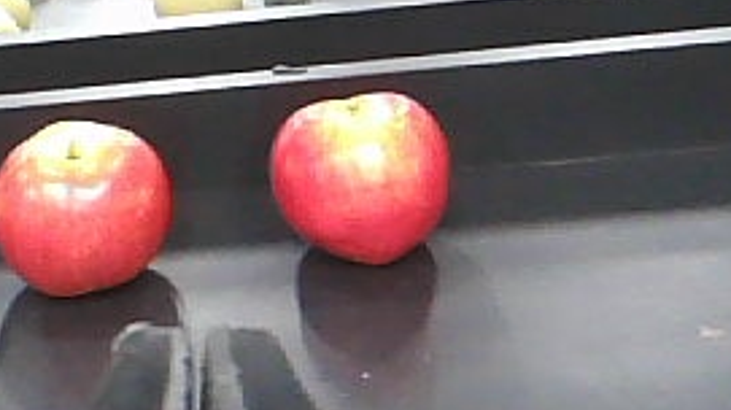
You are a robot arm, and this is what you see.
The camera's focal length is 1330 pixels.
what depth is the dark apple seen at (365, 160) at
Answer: The camera is 27.2 in from the dark apple seen at (365, 160).
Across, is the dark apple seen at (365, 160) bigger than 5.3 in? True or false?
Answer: False
